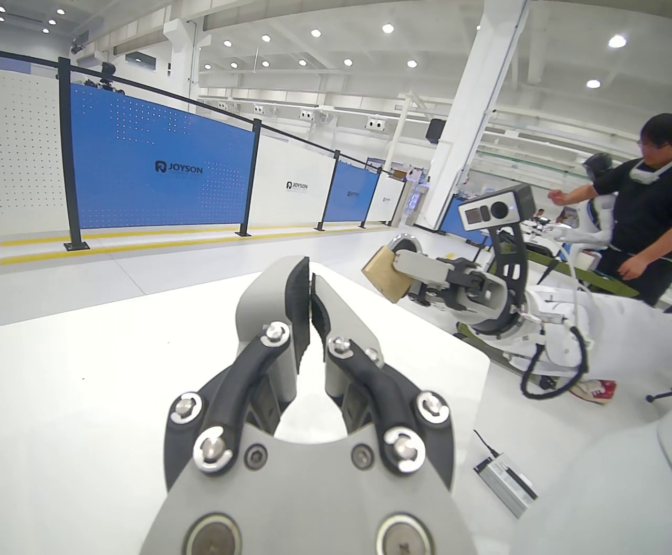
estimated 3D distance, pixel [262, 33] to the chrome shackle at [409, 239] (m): 9.24
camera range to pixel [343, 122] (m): 6.60
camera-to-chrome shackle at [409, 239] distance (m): 0.26
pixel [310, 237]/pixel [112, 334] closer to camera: pixel [112, 334]
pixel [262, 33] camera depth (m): 6.43
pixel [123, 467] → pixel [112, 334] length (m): 0.23
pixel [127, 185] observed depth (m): 1.79
